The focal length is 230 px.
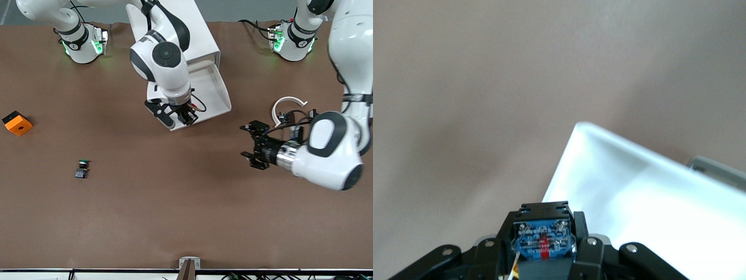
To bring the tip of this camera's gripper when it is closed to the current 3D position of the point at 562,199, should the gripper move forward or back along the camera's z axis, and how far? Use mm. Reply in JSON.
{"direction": "forward", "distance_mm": 174}

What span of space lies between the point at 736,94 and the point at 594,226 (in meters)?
0.275

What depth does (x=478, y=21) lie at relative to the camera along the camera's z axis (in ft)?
1.055

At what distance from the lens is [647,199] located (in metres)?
0.312

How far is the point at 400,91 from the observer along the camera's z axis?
0.345 meters

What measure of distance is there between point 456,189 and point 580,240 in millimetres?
303

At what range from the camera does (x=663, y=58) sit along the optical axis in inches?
12.38

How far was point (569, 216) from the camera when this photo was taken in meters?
0.129

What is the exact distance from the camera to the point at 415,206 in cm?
37.5

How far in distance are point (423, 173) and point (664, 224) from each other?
37.8cm

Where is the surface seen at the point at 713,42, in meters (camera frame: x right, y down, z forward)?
(0.210, -0.135, 0.307)

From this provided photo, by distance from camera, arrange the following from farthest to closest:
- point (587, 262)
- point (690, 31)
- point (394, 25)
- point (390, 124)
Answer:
1. point (390, 124)
2. point (394, 25)
3. point (690, 31)
4. point (587, 262)

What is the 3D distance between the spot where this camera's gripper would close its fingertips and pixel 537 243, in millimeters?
41

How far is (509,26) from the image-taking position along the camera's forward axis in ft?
1.050

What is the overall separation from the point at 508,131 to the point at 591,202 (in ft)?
0.533

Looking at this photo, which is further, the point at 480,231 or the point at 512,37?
the point at 480,231

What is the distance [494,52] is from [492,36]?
0.023 m

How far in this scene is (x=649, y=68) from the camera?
1.043 feet

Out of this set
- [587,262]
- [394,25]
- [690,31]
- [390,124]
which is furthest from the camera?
[390,124]

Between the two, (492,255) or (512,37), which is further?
(512,37)

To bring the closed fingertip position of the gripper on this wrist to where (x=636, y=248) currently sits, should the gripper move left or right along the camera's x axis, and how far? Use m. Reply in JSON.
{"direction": "right", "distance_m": 0.047}

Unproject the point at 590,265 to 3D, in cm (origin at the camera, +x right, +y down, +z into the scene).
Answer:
(1.2, 5.0, 9.1)

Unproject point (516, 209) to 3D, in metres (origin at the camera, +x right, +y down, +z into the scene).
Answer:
(-0.072, 0.110, 0.362)

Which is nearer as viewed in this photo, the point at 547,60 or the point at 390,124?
the point at 547,60

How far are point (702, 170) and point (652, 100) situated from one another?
0.394 ft

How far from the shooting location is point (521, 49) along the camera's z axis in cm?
32.4

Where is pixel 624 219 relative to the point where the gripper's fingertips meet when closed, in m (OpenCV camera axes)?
(0.101, 0.051, 0.154)
